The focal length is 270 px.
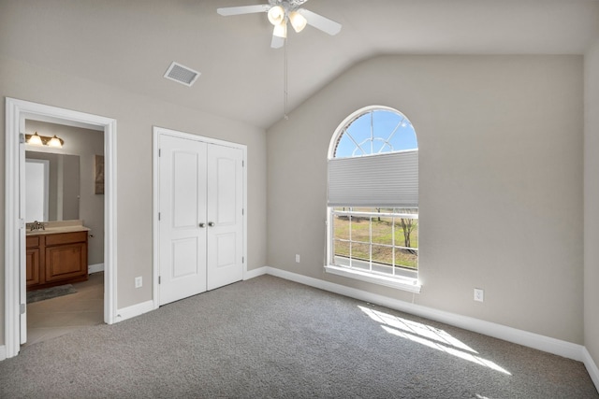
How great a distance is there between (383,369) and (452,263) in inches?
54.0

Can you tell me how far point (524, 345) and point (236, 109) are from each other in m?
4.16

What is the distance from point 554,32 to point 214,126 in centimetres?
360

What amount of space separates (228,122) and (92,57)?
5.81 ft

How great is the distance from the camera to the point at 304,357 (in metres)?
2.26

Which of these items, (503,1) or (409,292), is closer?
(503,1)

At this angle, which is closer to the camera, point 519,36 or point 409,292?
point 519,36

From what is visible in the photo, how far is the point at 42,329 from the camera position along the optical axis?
8.87ft

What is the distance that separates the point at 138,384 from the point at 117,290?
130cm

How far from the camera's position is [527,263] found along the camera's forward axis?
8.04 ft

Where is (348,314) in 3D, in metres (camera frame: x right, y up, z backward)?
(0.56, -1.31, -3.08)

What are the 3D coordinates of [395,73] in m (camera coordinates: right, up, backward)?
(1.13, 1.49, -3.20)

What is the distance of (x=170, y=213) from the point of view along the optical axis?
338 cm

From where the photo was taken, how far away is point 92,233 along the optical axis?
186 inches

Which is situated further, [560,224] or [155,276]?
[155,276]

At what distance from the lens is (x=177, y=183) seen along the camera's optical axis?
344cm

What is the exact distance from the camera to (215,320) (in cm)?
291

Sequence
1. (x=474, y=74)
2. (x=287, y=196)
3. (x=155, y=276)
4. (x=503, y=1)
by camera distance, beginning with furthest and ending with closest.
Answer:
1. (x=287, y=196)
2. (x=155, y=276)
3. (x=474, y=74)
4. (x=503, y=1)

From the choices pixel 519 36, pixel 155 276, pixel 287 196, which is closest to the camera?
pixel 519 36

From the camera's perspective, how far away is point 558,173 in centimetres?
231

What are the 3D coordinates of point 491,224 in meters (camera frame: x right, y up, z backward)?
(1.86, -0.24, -2.62)

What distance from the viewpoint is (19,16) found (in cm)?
203

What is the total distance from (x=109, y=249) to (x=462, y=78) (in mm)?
4058
